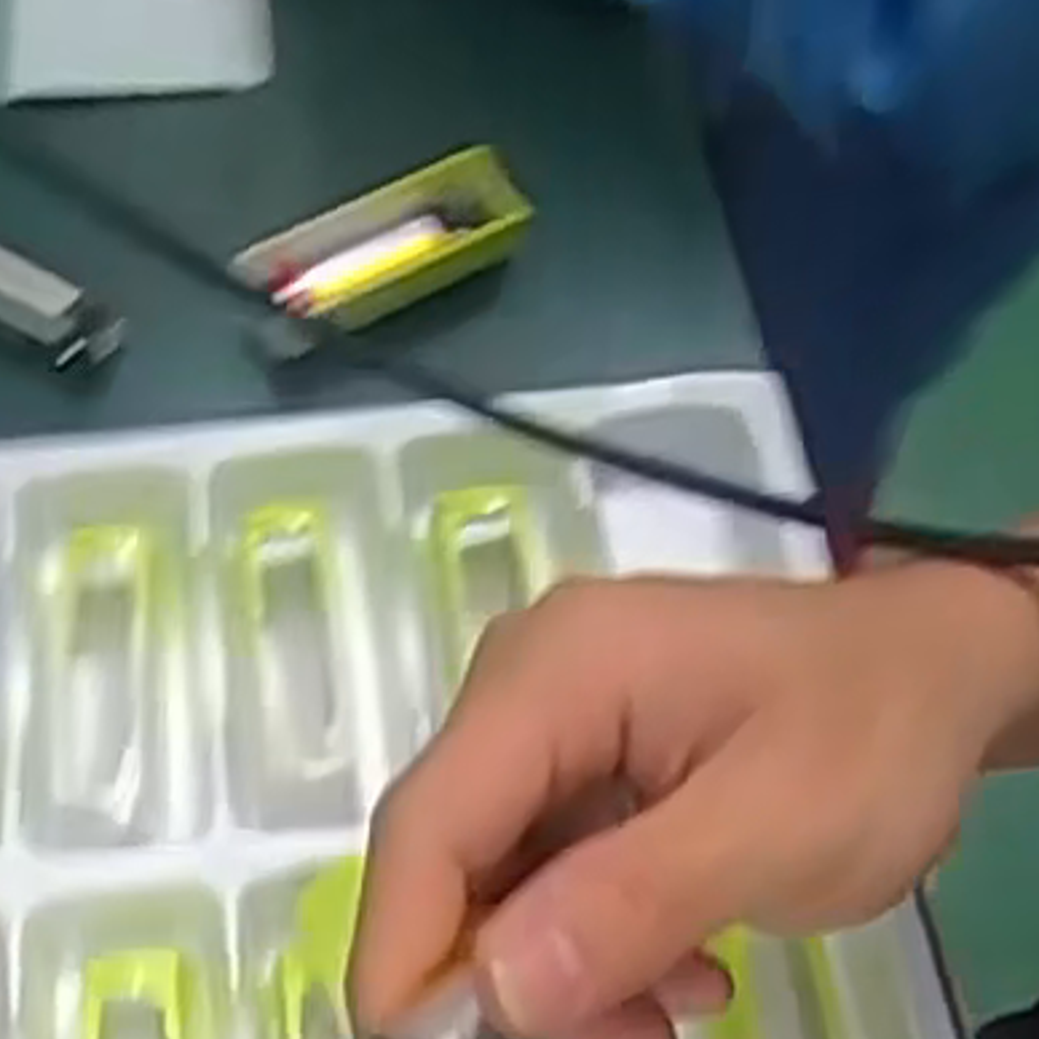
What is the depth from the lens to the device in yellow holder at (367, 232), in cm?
51.4
